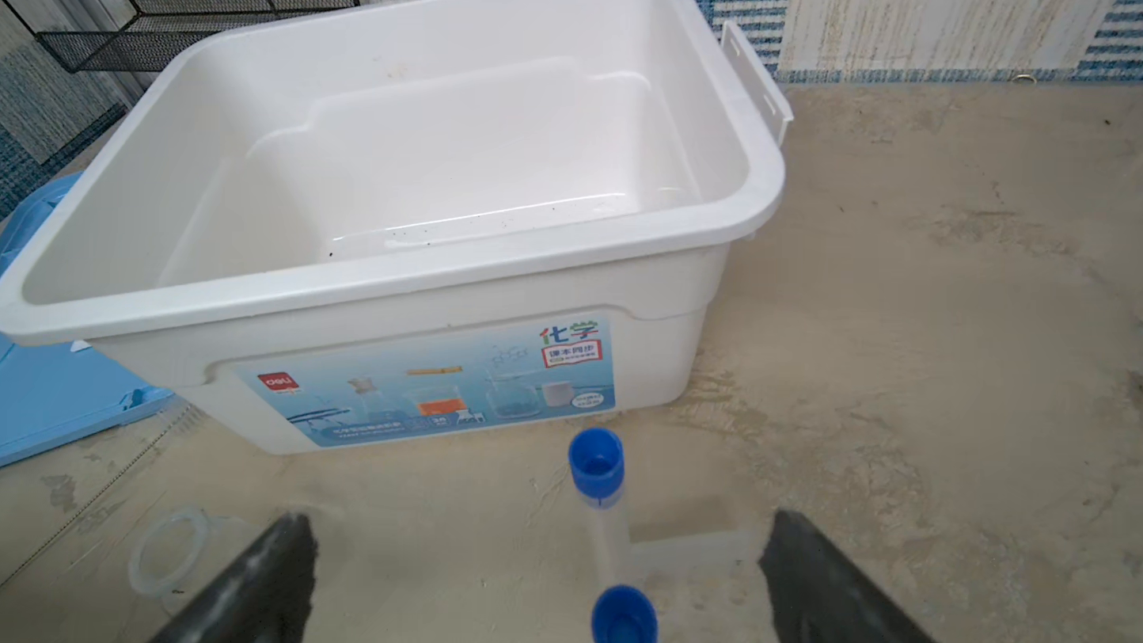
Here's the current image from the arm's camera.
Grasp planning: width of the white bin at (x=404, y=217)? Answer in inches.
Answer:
Looks like 13 in.
